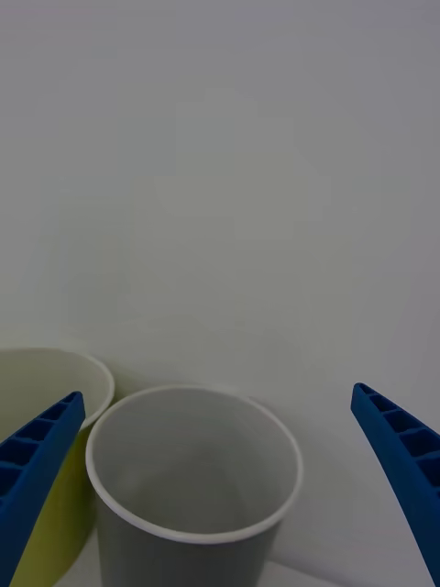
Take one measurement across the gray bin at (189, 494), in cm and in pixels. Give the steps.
Physical size ≈ 17.4 cm
Opposite edges: (93, 486), (300, 486)
Apparent size = 300 - 93 = 207 px
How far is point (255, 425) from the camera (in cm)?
42.4
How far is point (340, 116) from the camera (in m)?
0.34
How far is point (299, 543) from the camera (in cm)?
48.1
